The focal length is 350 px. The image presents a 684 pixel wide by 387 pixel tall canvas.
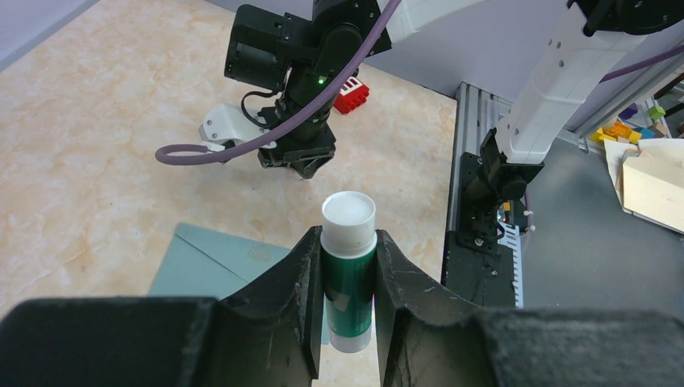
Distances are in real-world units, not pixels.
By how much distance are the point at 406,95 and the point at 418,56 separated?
11.6 centimetres

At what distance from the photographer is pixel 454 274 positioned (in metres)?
0.52

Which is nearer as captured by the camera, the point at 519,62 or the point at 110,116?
the point at 110,116

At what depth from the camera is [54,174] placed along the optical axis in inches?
17.53

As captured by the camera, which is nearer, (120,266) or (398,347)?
(398,347)

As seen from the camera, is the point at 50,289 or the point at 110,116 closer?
the point at 50,289

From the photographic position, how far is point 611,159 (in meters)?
0.76

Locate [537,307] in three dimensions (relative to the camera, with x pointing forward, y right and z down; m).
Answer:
(0.528, 0.290, 0.174)

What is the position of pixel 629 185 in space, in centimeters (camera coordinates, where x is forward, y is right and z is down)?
(72.0, 59.0, -1.6)

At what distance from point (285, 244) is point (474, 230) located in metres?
0.30

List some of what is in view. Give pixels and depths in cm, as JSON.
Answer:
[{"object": "green glue stick", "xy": [348, 294], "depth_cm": 12.4}]

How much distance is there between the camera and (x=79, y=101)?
0.51 metres

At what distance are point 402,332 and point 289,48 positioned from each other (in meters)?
0.31

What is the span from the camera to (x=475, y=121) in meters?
0.73

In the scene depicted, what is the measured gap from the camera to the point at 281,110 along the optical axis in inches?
15.65

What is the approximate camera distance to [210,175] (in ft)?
1.65

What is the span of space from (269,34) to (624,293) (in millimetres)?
684

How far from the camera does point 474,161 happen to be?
64.9 centimetres
